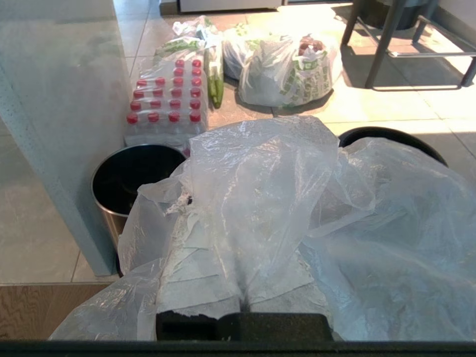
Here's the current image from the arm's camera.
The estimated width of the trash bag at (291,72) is 255 mm.
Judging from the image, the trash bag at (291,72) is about 381 mm long.
